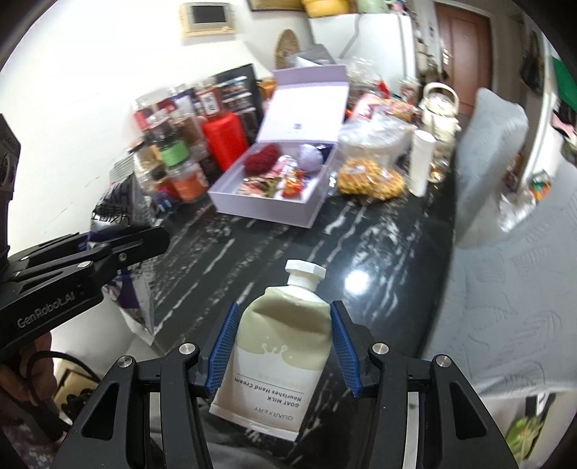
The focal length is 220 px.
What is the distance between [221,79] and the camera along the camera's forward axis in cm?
48.1

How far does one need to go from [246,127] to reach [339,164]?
0.31 m

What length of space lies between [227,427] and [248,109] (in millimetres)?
711

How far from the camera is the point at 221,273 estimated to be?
1.230ft

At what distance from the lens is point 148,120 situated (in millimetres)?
417

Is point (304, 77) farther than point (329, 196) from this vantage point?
Yes

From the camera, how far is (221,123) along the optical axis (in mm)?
480

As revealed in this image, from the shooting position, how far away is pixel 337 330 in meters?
0.10

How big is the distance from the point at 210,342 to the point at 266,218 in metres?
0.36

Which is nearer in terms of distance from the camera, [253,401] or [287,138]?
[253,401]

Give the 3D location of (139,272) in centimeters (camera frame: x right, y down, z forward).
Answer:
(-9.3, 1.7, 12.1)

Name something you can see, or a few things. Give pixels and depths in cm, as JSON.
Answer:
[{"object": "hand cream tube", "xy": [281, 354], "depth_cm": 9.9}]

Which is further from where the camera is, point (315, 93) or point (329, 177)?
point (315, 93)

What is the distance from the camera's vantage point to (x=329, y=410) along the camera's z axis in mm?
211

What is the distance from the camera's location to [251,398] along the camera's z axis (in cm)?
9.2

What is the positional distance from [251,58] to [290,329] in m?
0.92

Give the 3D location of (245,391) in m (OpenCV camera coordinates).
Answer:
(-0.019, 0.073, 0.093)

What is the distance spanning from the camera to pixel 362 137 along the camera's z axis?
1.285ft
